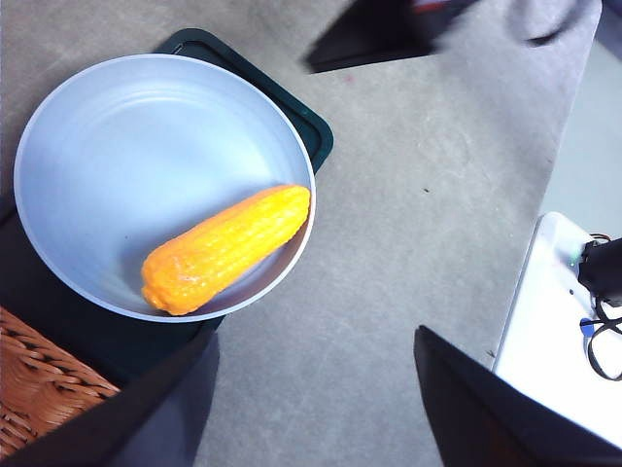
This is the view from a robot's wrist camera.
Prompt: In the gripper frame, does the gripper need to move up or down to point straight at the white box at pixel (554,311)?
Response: down

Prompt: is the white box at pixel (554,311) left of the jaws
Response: no

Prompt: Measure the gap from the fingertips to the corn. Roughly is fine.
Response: about 169 mm

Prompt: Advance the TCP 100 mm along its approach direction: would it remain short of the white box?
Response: yes

